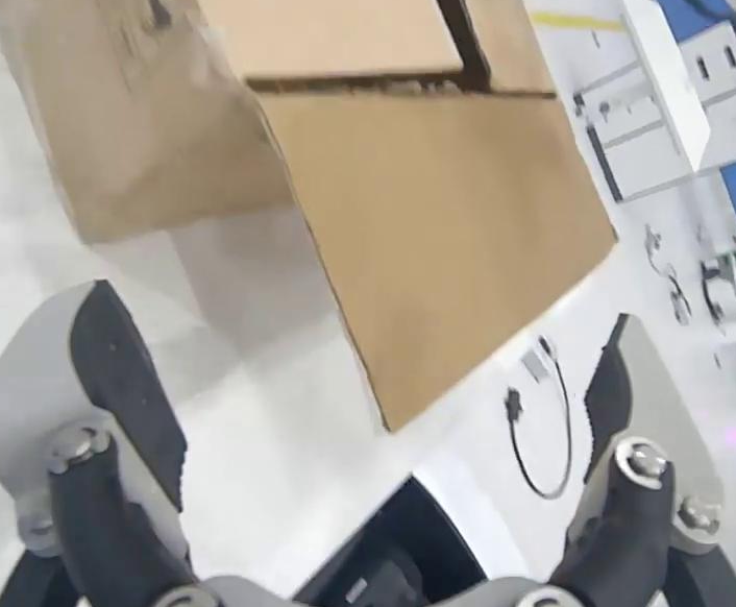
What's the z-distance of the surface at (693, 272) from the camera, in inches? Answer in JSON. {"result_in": 150.8}
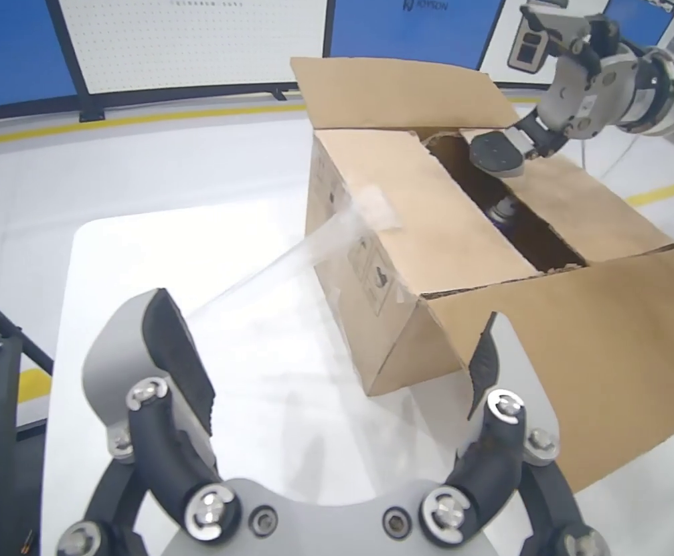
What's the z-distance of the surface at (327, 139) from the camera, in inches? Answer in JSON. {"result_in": 12.9}
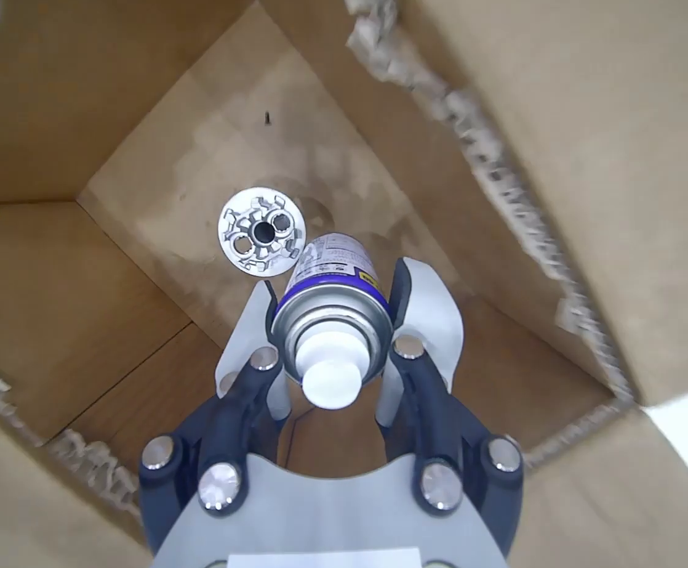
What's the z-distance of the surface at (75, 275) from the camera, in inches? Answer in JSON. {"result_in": 8.0}
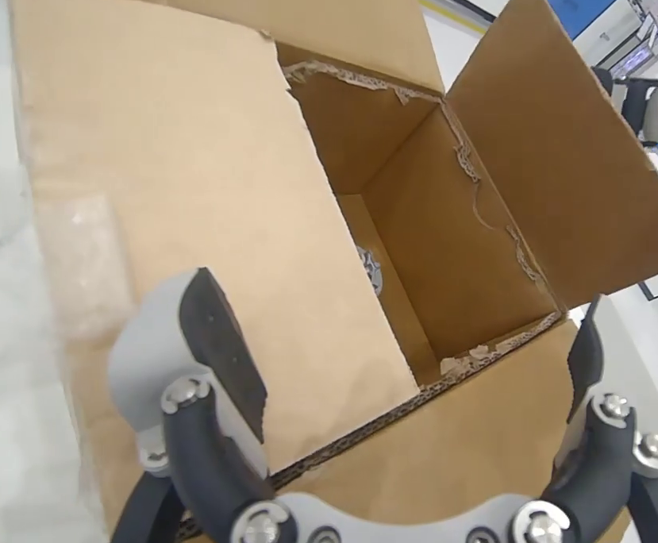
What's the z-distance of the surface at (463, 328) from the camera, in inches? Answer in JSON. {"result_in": 13.9}
